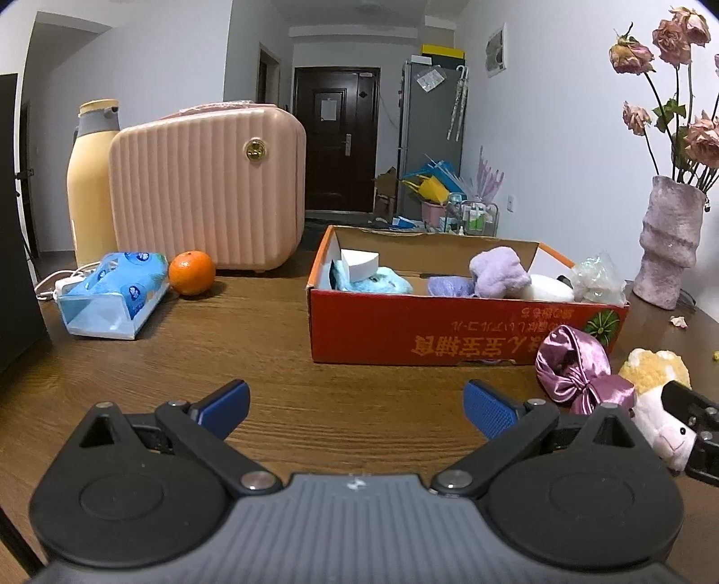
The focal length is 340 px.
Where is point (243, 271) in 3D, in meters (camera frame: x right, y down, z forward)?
(-0.173, -0.044, 0.488)

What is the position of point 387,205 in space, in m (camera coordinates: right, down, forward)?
(0.385, -1.221, 4.203)

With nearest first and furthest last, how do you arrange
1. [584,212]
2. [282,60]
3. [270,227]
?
[270,227] < [584,212] < [282,60]

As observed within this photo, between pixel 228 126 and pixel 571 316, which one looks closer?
pixel 571 316

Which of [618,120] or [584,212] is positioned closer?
[618,120]

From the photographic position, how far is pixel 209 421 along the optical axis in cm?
9.8

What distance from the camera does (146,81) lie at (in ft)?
6.580

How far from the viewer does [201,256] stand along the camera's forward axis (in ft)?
1.302

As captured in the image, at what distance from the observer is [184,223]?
427 mm

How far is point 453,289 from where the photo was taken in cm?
35.3

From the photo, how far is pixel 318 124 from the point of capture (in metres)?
4.224

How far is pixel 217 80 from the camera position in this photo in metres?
2.072

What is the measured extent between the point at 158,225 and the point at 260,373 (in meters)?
0.310

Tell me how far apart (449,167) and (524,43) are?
114.3 cm

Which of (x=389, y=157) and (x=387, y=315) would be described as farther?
(x=389, y=157)

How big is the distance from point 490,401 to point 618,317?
273 mm

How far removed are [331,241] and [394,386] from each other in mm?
216

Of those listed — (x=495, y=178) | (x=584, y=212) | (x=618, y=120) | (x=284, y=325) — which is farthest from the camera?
(x=495, y=178)

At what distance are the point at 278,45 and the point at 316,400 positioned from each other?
4348 millimetres

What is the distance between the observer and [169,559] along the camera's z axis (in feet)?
0.110

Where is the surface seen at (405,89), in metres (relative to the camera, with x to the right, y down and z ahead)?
(0.416, -1.846, 2.517)

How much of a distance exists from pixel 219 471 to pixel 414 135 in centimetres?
305.1

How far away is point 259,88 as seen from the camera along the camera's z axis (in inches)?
121.41
